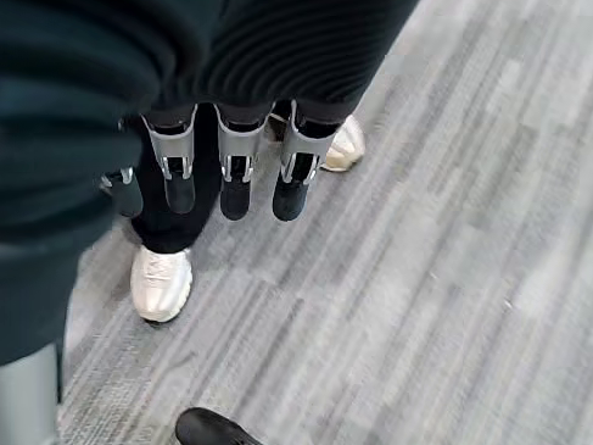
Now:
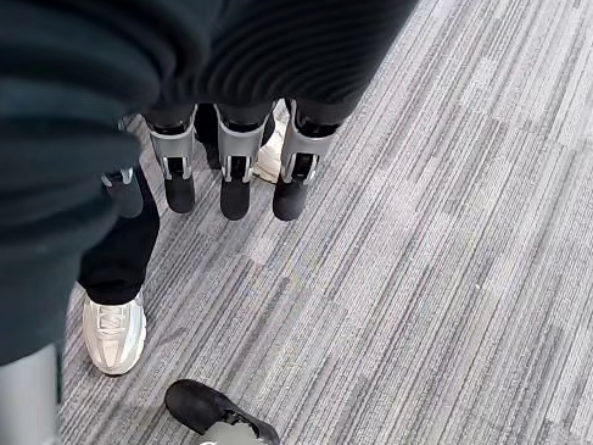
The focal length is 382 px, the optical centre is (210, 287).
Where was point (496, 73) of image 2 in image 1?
[524, 76]
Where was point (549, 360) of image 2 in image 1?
[591, 383]
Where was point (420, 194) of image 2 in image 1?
[443, 207]
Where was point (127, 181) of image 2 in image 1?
on the gripper
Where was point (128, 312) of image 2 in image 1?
moved
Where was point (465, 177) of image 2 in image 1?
[493, 187]
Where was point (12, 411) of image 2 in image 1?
on the gripper
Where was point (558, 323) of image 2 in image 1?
out of view
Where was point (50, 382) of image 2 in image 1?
on the gripper
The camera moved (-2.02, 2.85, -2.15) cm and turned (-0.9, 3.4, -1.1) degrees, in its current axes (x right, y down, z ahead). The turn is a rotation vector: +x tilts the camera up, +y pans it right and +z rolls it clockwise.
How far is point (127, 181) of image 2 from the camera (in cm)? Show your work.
In image 1: it moves with the camera, so can't triangulate
Depth by eye ≈ 23.6 cm
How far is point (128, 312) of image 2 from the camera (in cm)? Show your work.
In image 1: it moved, so can't triangulate
Depth by eye ≈ 59.9 cm
